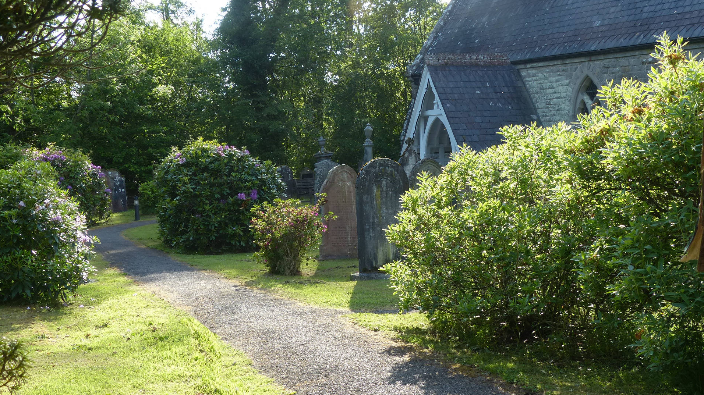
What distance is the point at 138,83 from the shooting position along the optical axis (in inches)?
1423

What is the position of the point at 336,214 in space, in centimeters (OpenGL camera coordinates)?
(-39, -43, -1413)

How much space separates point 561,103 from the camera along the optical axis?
18918 millimetres

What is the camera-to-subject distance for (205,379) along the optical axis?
5.09 meters

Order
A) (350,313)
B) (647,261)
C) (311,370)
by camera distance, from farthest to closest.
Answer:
(350,313) > (311,370) > (647,261)

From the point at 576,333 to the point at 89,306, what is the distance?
6.90m

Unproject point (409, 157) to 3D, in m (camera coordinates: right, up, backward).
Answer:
(1.78, 1.23, -17.34)

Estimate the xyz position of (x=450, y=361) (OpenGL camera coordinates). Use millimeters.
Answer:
(988, -1637, -5612)

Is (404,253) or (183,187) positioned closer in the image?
(404,253)

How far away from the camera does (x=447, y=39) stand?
22440mm

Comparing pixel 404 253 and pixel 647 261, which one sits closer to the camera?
pixel 647 261

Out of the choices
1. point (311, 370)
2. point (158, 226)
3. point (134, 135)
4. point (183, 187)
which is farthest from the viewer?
point (134, 135)

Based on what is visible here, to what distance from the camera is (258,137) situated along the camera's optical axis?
3486 centimetres

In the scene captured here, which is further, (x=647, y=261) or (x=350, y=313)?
(x=350, y=313)

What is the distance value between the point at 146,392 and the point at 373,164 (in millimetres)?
7124

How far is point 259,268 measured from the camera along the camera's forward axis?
12.5m

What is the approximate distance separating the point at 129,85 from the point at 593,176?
3579cm

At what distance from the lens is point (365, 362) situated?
555 cm

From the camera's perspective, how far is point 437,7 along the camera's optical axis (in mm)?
39562

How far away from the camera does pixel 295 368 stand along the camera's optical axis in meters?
5.41

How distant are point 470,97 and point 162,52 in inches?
1297

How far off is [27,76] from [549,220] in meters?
4.69

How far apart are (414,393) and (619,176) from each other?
2468 mm
